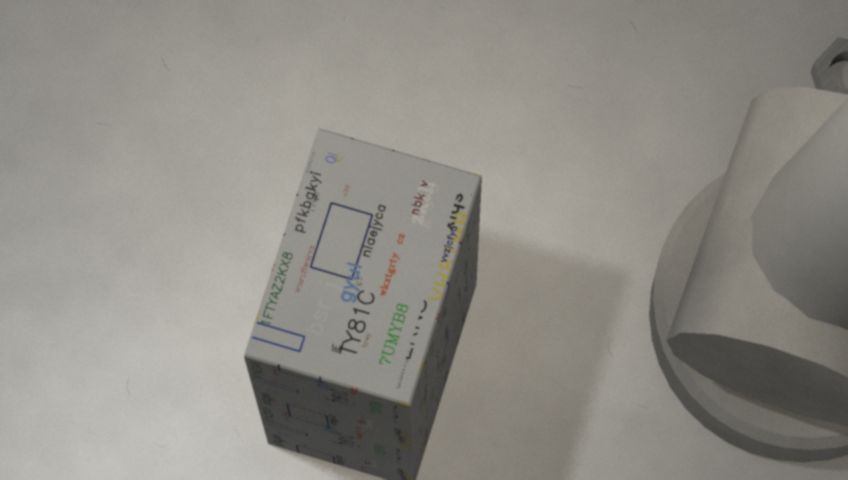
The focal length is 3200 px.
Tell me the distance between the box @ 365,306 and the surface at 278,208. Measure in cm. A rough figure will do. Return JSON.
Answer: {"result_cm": 19}
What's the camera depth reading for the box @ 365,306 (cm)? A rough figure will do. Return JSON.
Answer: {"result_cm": 111}
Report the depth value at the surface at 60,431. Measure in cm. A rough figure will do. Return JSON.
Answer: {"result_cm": 127}
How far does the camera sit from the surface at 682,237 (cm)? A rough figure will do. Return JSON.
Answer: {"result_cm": 125}
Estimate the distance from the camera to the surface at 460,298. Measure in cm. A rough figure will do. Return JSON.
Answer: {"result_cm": 121}
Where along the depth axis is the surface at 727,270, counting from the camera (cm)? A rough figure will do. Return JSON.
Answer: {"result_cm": 116}
